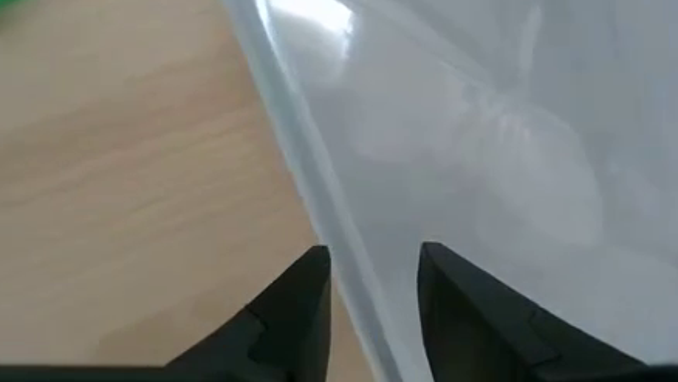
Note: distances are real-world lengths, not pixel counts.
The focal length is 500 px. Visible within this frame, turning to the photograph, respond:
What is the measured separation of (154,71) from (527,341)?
0.16m

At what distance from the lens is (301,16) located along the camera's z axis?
0.606 ft

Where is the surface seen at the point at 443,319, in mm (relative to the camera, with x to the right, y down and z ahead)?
(18, 22, 88)

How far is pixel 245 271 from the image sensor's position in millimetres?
198

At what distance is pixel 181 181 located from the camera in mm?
190

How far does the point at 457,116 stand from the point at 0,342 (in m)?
0.19

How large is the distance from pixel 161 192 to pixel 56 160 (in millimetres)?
40

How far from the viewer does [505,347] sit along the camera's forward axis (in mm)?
65

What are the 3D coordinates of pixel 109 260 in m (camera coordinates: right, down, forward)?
(-0.088, 0.026, 0.190)

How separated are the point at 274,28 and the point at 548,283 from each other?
5.62 inches

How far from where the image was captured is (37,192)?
0.601 feet

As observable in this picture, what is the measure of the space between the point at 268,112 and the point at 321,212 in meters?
0.04

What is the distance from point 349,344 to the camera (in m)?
0.20

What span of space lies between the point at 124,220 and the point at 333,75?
9.6 cm

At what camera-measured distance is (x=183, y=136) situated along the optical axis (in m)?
0.19

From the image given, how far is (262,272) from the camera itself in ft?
0.65

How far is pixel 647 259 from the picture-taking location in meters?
0.21

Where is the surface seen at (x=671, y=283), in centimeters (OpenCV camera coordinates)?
(13.7, 3.8, 21.0)
